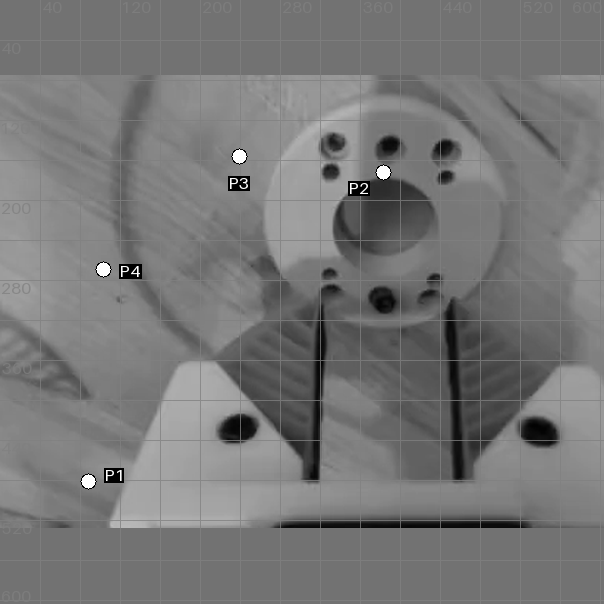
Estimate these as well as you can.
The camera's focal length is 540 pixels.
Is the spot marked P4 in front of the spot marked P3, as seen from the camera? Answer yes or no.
No.
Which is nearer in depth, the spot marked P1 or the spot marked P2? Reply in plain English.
The spot marked P2.
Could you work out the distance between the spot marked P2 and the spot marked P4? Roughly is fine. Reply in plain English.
Around 13 cm.
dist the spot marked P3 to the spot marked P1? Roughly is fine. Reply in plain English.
approx 20 cm
